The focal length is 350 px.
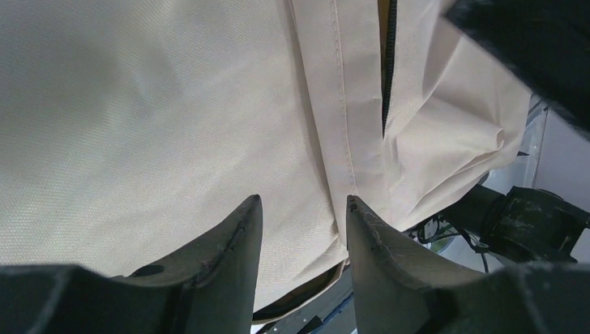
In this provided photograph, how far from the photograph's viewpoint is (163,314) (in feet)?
0.166

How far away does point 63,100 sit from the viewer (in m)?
0.129

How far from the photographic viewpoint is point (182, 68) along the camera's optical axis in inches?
6.09

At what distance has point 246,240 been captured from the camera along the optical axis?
0.103 meters

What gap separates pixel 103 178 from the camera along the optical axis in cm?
14.7

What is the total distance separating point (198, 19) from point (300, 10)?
5.2 centimetres

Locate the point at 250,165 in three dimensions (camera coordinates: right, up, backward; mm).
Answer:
(-24, 1, -194)

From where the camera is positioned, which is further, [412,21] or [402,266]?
[412,21]

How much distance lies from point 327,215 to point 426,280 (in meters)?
0.179

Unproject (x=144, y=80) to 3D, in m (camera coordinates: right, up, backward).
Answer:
(-0.063, 0.036, -0.146)

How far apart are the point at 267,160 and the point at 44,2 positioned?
0.389ft

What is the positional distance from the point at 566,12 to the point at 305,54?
115 mm

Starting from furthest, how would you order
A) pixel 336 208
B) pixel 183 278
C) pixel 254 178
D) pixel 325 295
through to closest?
pixel 325 295, pixel 336 208, pixel 254 178, pixel 183 278

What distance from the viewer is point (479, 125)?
294mm

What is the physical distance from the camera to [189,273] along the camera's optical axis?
7.0 cm

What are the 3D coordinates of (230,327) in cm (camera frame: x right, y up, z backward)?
(-1.5, -3.7, -8.2)

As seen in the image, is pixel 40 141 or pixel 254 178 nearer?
pixel 40 141

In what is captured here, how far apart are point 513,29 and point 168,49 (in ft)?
0.477

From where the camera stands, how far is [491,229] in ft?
1.261

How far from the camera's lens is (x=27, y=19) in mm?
117

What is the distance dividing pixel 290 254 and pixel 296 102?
10.1 cm

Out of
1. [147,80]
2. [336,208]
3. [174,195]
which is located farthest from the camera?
[336,208]

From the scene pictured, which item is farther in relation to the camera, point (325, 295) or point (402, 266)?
point (325, 295)
